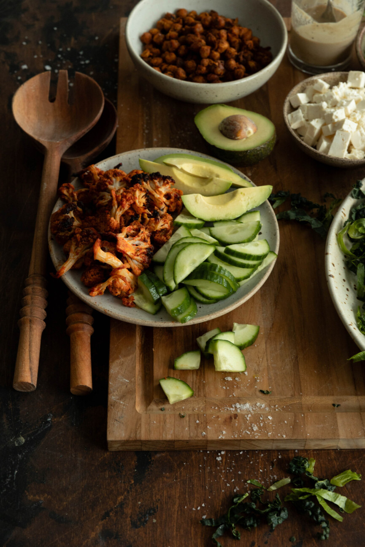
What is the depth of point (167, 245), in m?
1.038
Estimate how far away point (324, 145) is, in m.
1.114
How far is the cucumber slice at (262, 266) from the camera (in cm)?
103.8
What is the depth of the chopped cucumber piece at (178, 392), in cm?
100.6
